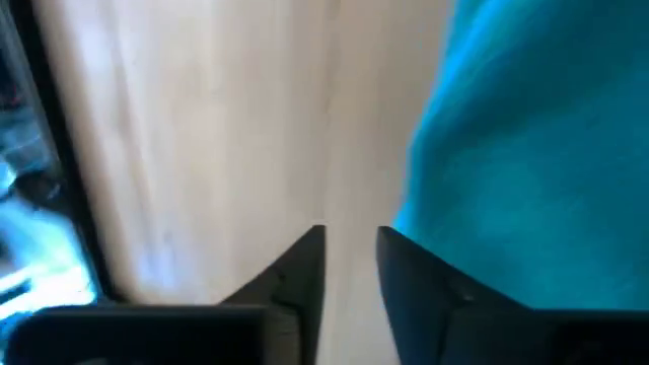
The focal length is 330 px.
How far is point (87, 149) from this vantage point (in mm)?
255

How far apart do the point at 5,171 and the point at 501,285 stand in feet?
1.25

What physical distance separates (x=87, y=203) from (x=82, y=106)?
0.325ft

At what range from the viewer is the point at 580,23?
8.8 cm

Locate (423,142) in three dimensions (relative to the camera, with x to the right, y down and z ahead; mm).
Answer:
(35, -16, 121)

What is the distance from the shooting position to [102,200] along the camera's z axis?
0.27 meters

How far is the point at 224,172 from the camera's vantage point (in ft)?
0.60

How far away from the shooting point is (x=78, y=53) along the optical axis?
8.38 inches

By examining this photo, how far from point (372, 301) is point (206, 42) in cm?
14.9

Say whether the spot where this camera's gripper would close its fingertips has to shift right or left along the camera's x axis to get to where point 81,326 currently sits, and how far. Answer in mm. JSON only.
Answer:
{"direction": "left", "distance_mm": 36}

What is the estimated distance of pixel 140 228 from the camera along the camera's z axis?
25.7 cm

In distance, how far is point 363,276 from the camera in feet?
0.52

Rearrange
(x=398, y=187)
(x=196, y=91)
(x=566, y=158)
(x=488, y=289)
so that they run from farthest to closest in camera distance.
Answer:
(x=196, y=91) > (x=398, y=187) > (x=566, y=158) > (x=488, y=289)

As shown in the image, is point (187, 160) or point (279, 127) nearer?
point (279, 127)

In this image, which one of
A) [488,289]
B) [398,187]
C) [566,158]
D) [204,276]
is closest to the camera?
[488,289]

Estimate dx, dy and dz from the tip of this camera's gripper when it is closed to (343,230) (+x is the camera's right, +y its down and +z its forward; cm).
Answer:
(-0.3, 0.2, 4.6)

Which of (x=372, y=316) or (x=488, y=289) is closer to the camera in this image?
(x=488, y=289)

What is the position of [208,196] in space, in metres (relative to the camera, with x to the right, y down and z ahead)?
(-0.072, 0.006, 0.198)

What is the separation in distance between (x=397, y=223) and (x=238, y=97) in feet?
0.31

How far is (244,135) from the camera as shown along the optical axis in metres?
0.17

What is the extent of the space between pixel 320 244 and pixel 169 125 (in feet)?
0.48

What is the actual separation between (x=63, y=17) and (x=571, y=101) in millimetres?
278

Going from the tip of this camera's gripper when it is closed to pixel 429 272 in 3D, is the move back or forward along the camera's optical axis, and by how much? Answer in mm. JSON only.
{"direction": "back", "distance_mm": 37}

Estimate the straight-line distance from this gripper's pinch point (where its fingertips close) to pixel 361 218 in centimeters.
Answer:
3.8

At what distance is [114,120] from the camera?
0.721 ft

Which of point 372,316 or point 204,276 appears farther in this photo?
point 204,276

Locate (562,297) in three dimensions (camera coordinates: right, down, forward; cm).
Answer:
(8.4, 4.0, 11.5)
